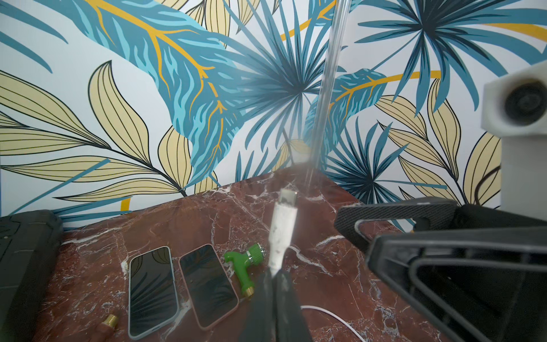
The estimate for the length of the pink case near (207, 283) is 0.144 meters.
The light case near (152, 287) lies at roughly 0.357 meters from the camera.
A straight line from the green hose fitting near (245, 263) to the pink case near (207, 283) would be 0.080 meters long.
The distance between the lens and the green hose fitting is 0.399 meters.
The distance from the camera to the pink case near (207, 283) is 0.373 meters.
